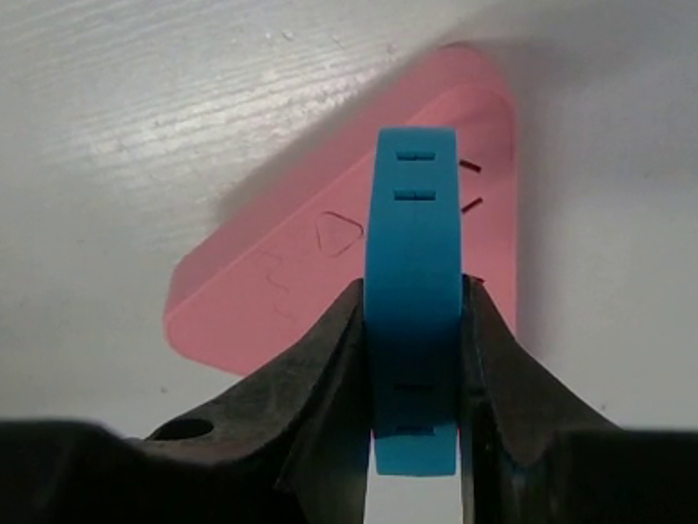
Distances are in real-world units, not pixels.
What's the spatial distance between point (575, 136) and point (673, 87)?
Roughly 3.5 centimetres.
What's the spatial distance between point (53, 355) and point (639, 203)?
Roughly 25.3 centimetres.
What's the spatial distance between point (610, 4) and point (196, 82)?
Roughly 13.5 centimetres.
Please tell me the depth of point (528, 150) as seen from the camera.
Roughly 23.5 centimetres.
Please identify which of point (610, 4) and point (639, 203) is nearest the camera.
Point (610, 4).
What's the camera's distance to point (673, 87)?
Roughly 21.4 centimetres.
